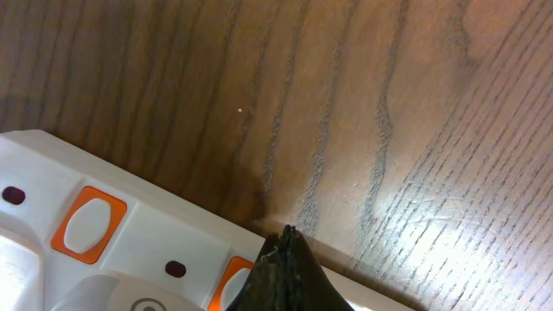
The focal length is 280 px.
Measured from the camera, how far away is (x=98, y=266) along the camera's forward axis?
9.0 centimetres

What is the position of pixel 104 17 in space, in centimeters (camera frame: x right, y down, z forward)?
(-6.3, -5.1, 10.3)

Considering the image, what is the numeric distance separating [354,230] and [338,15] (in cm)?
8.7

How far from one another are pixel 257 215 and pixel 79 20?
10.0cm

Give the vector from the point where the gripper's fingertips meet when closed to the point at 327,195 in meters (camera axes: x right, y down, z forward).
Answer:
(0.022, -0.018, 0.022)

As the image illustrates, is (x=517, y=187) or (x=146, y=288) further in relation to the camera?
(x=517, y=187)

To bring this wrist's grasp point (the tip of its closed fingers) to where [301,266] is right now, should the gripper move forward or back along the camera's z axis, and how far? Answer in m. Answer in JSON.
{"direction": "back", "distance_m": 0.024}

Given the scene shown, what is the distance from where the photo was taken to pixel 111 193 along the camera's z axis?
0.308 feet

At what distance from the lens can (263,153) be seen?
11.2cm

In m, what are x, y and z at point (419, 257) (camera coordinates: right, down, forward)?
(0.064, 0.045, 0.122)

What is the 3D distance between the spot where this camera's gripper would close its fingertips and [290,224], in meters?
0.026

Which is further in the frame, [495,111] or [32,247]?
[495,111]

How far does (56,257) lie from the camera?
89 mm

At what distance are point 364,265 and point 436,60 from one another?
90 mm

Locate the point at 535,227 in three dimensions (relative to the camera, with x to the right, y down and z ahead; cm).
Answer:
(11.3, 3.2, 12.0)

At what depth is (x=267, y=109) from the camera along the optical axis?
0.109 metres

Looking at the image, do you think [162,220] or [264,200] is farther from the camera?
[264,200]

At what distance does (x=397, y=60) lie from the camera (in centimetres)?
10.9

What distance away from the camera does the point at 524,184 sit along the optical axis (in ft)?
0.380

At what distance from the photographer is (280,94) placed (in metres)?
0.109

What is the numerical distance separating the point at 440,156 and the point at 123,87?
5.07 inches

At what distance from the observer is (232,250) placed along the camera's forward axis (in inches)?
3.89

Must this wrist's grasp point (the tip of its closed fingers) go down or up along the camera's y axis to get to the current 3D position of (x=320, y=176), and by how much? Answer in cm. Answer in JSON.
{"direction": "up", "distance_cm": 2.6}

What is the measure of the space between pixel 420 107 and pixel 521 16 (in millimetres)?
48
